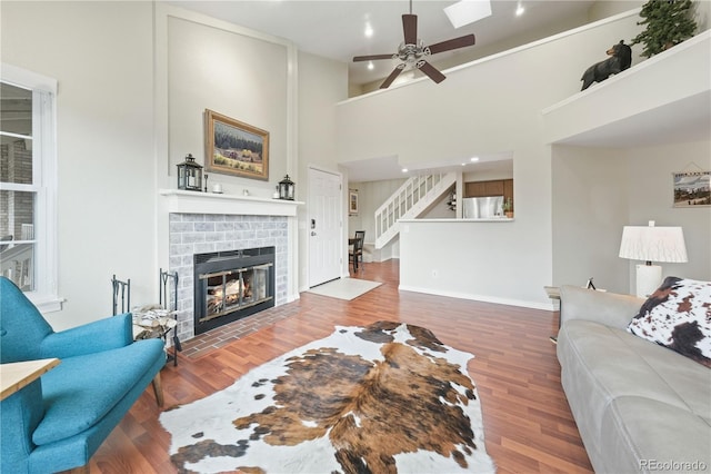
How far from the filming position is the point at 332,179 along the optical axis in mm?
5230

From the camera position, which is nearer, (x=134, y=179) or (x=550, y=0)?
(x=134, y=179)

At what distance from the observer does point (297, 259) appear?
4.24 metres

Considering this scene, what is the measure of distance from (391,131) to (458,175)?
2.43 meters

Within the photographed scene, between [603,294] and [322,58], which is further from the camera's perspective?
[322,58]

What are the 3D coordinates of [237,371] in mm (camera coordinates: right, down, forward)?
(-969, 1096, 2146)

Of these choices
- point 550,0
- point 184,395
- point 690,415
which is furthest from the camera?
point 550,0

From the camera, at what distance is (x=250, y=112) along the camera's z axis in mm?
3578

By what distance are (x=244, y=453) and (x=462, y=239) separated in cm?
378

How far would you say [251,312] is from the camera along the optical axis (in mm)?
3459

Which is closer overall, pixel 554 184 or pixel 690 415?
pixel 690 415

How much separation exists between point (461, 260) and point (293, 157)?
3147 millimetres

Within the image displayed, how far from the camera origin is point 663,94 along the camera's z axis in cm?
218

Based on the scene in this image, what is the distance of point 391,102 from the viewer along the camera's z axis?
182 inches

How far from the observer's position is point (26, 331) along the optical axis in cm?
140

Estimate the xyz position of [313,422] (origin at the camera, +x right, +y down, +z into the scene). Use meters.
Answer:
(-0.25, 1.11, 1.57)

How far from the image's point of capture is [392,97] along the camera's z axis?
15.1 ft

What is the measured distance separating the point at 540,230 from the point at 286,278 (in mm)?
3676

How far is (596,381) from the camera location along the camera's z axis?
1227 mm

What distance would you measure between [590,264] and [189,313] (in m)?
5.07

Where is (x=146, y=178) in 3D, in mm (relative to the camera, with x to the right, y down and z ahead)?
(-2058, -573, 2576)

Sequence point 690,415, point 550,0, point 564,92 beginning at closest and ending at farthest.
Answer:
point 690,415 → point 564,92 → point 550,0

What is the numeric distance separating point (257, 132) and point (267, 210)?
109cm
